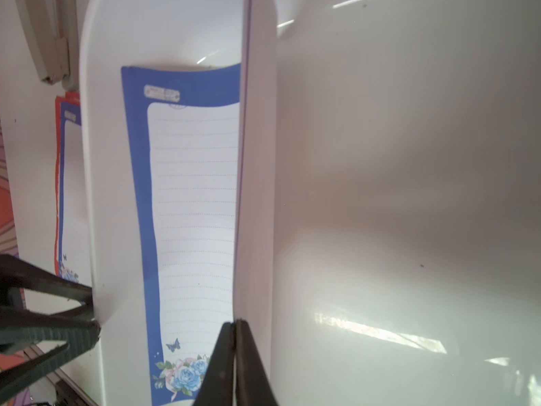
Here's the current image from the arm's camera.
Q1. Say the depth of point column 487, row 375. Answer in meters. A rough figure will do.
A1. I'd say 0.12 m.

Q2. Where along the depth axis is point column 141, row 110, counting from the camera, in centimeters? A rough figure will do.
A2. Roughly 15 cm.

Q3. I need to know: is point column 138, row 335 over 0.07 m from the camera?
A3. Yes

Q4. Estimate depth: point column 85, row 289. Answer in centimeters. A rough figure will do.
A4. The depth is 15 cm.

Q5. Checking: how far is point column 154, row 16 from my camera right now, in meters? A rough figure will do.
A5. I'd say 0.12 m.

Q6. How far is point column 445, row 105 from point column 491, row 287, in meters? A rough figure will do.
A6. approx 0.08 m

